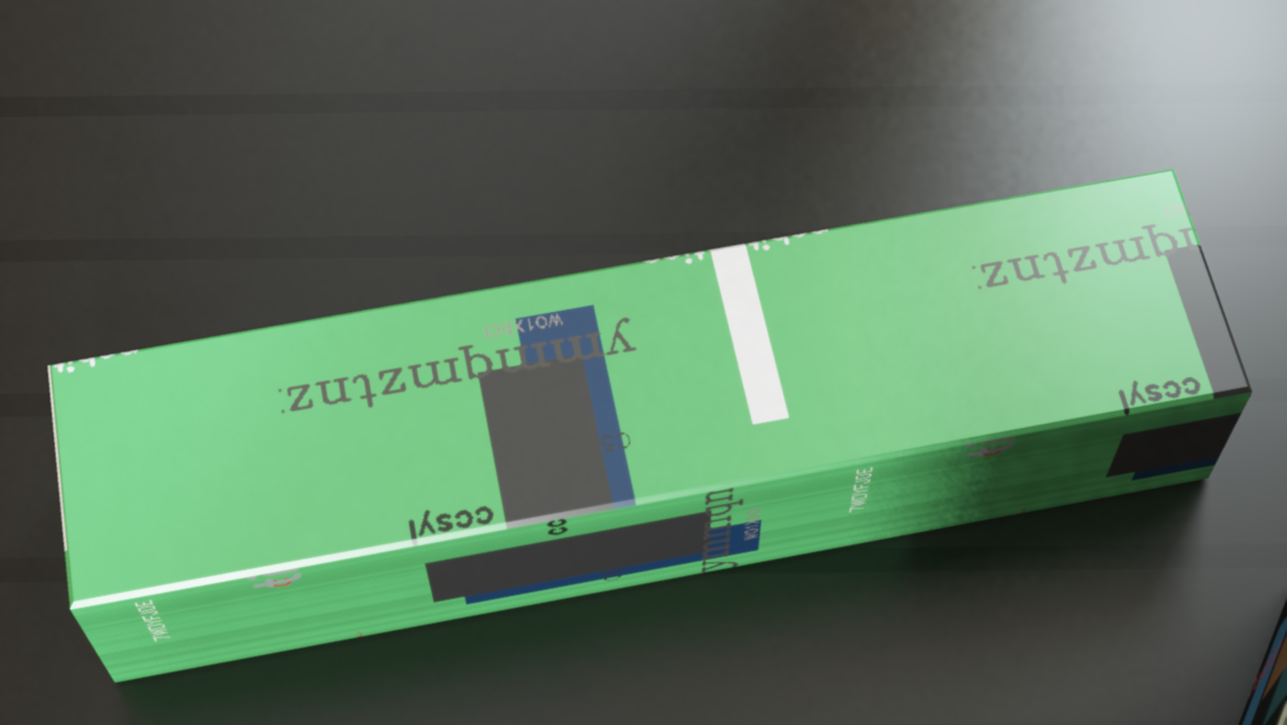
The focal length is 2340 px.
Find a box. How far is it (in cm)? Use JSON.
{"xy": [638, 423], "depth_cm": 38.7}
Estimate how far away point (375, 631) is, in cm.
40.7
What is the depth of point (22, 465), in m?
0.42
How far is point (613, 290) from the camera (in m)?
0.40
